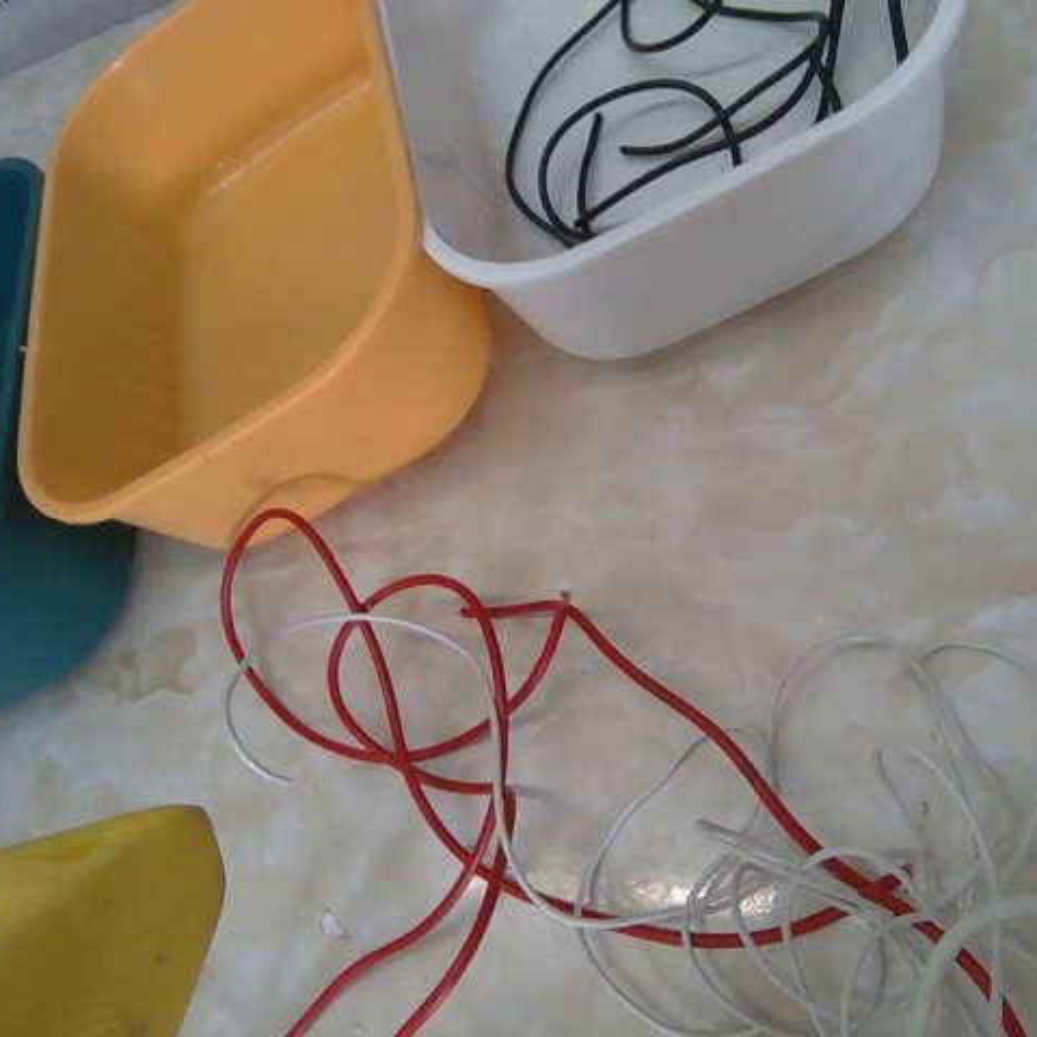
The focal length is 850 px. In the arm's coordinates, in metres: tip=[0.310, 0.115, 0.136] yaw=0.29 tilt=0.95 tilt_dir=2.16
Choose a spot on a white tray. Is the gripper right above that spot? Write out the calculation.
White tray: pixel (806, 249)
Where the gripper would land: (844, 889)
Error right in the picture ≈ 0.013 m (measured in the arm's xy plane; from this camera angle, the point appears left of the landing spot)
Error up in the picture ≈ 0.166 m
Picture right, in the arm's axes = (cos(yaw), sin(yaw)) = (cos(0.29), sin(0.29)) = (0.958, 0.286)
Picture up, in the arm's axes = (-sin(yaw), cos(yaw)) = (-0.286, 0.958)
Move = error right × picture right + error up × picture up = 0.013 × (0.958, 0.286) + 0.166 × (-0.286, 0.958) = (-0.035, 0.163) m
Goal = tip + move = (0.310, 0.115) + (-0.035, 0.163) = (0.275, 0.278) m
Length of the move = √((-0.035)² + 0.163²) = 0.167 m
Lined up (within 0.02 m)? 0.167 ≥ 0.02, so no
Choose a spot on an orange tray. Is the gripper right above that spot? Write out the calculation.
Orange tray: pixel (223, 281)
Where the gripper would land: (844, 889)
Error right in the picture ≈ -0.245 m
Error up in the picture ≈ 0.256 m
Picture right, in the arm's axes = (cos(yaw), sin(yaw)) = (cos(0.29), sin(0.29)) = (0.958, 0.286)
Picture up, in the arm's axes = (-sin(yaw), cos(yaw)) = (-0.286, 0.958)
Move = error right × picture right + error up × picture up = -0.245 × (0.958, 0.286) + 0.256 × (-0.286, 0.958) = (-0.308, 0.175) m
Goal = tip + move = (0.310, 0.115) + (-0.308, 0.175) = (0.002, 0.290) m
Length of the move = √((-0.308)² + 0.175²) = 0.354 m
Lined up (within 0.02 m)? 0.354 ≥ 0.02, so no
